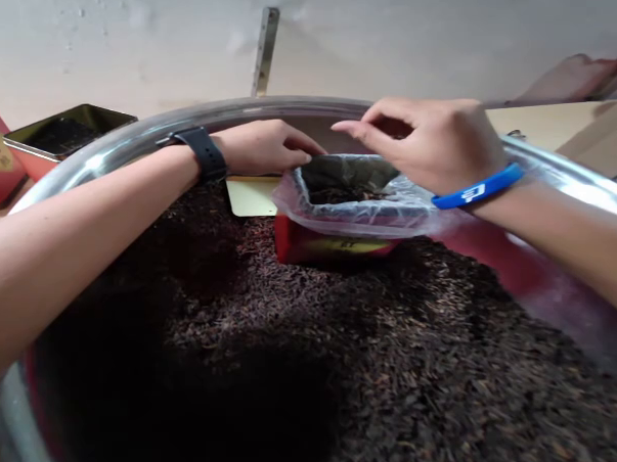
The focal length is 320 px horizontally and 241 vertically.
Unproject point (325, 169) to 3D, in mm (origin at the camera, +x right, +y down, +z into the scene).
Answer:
(20, -92, 362)

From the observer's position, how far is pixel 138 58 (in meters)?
0.454

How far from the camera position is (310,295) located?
0.398 meters

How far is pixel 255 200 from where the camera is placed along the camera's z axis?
1.521 ft

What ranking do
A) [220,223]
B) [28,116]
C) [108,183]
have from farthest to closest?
1. [28,116]
2. [220,223]
3. [108,183]

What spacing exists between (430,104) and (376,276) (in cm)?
28.8

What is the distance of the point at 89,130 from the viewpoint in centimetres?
34.9

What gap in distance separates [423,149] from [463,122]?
0.103 ft

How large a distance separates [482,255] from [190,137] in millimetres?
444

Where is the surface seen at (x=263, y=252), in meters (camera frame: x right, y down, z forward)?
(-0.059, 0.036, 0.432)

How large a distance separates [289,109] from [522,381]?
44.2 centimetres

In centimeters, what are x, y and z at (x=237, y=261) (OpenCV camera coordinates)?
(-9.3, 5.2, 42.5)

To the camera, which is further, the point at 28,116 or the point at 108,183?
the point at 28,116

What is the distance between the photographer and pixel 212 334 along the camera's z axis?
12.15 inches

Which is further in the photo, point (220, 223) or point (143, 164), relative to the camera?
point (220, 223)

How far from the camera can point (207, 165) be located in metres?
0.215

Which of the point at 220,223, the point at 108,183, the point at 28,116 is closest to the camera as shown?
the point at 108,183

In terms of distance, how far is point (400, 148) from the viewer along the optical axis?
0.781 ft

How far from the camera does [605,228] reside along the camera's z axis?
0.235 metres

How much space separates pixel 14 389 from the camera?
165 millimetres

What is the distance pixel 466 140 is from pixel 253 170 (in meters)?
0.150

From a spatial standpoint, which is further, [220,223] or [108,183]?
[220,223]

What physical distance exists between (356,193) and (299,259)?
128 millimetres
